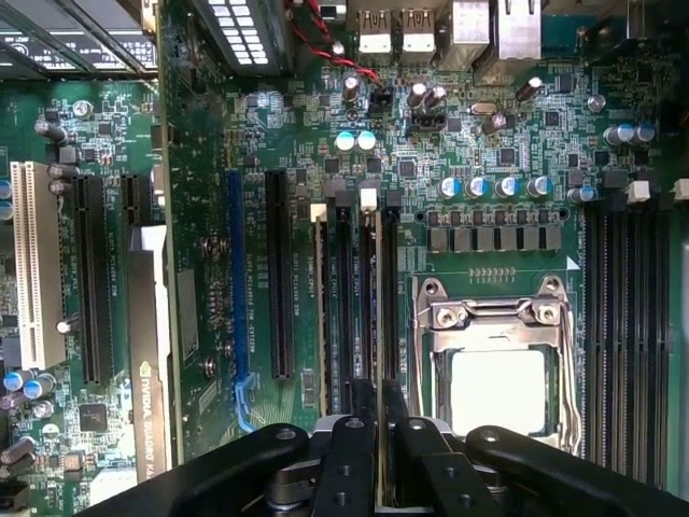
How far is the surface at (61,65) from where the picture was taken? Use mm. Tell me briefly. Somewhere near 184 millimeters.
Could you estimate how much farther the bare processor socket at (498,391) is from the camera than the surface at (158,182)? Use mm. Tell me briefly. Depth difference is 71 millimeters.
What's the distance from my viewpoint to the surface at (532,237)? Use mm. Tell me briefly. About 187 millimeters from the camera.
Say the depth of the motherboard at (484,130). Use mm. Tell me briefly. Roughly 189 millimeters from the viewpoint.
